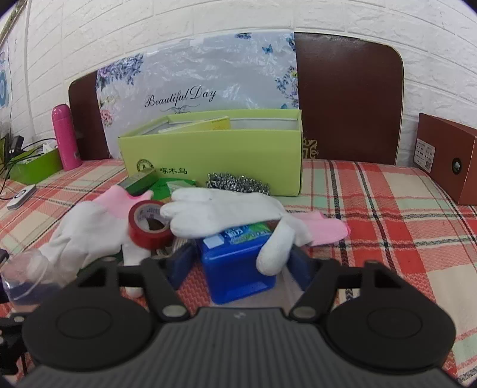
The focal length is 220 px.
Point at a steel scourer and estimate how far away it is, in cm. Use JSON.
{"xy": [238, 182], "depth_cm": 25.5}
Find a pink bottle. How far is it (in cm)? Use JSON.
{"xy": [65, 137], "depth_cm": 47.2}
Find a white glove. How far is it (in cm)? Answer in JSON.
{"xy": [226, 215], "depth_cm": 15.0}
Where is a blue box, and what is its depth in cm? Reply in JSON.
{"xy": [235, 263], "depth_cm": 12.9}
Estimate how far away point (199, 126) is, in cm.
33.3
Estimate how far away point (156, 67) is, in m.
0.39
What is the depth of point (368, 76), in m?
0.31
